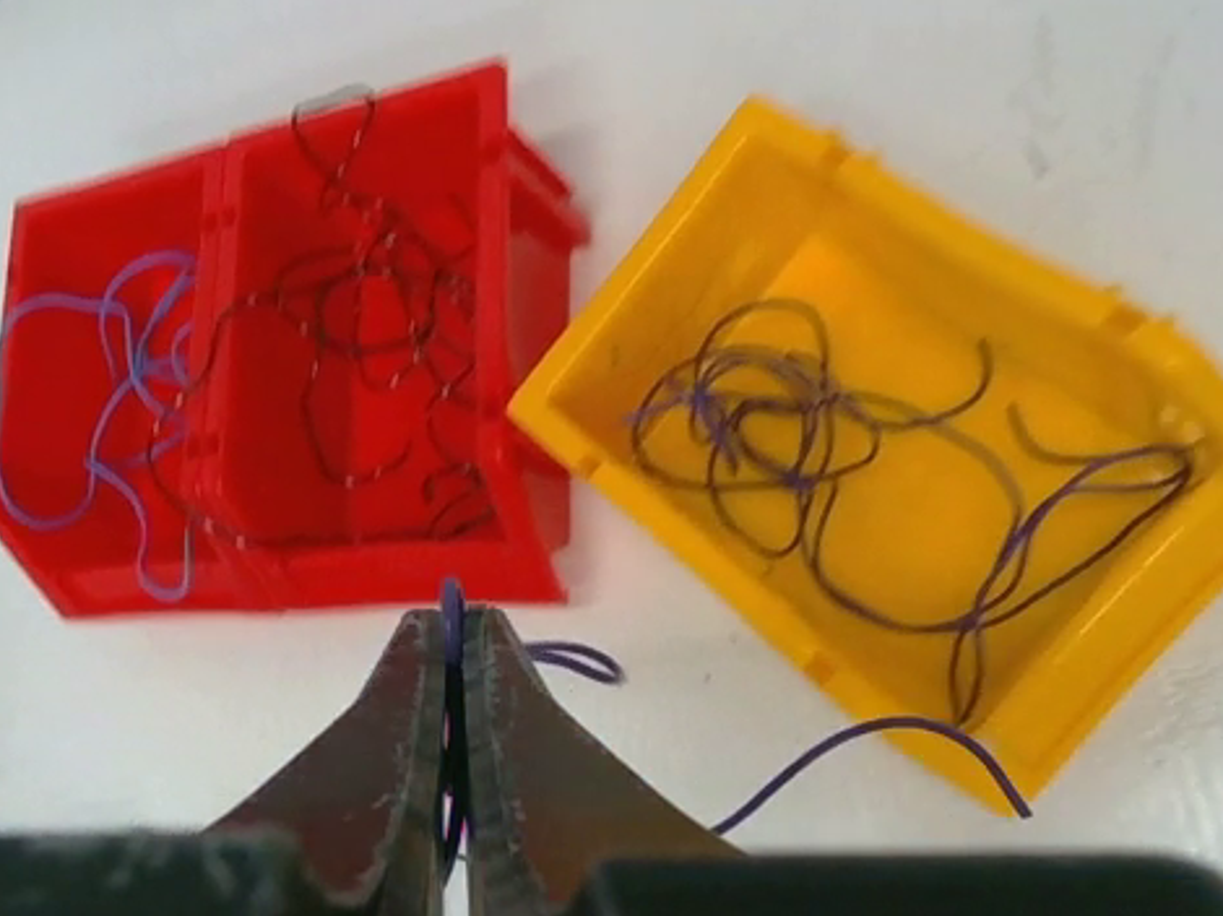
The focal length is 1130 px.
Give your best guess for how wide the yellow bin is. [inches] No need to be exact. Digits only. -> 5
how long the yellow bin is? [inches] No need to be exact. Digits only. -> 7
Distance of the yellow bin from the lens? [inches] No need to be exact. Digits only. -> 15
